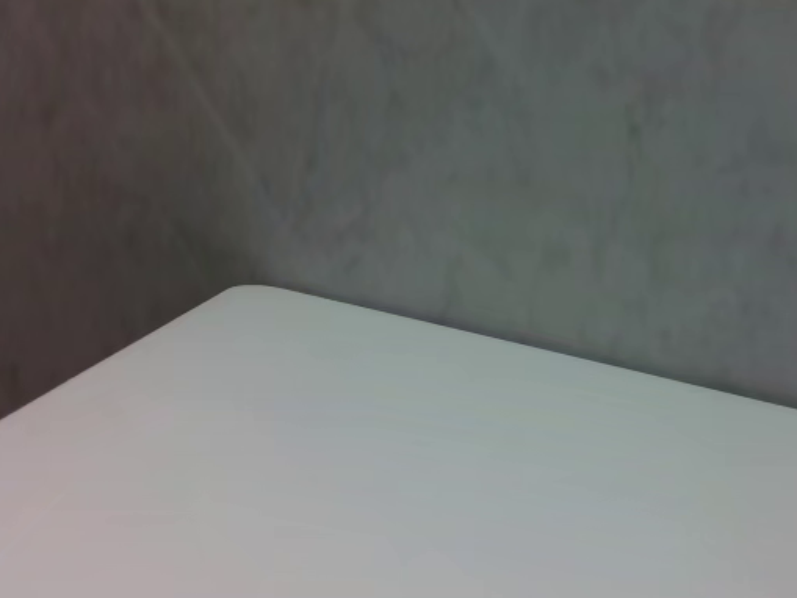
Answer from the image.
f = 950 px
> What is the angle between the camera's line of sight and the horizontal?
19 degrees
